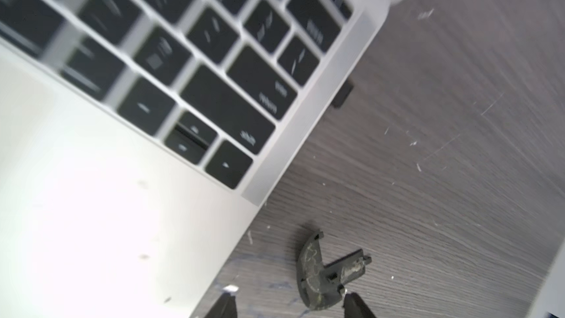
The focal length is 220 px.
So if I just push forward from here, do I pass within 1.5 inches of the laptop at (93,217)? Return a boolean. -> false
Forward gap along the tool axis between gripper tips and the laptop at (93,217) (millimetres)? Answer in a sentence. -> To be level with the laptop at (93,217), the gripper must still advance 11 millimetres.
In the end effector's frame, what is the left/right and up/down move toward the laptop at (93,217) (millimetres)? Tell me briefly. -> It's 84 millimetres to the left and 33 millimetres up.
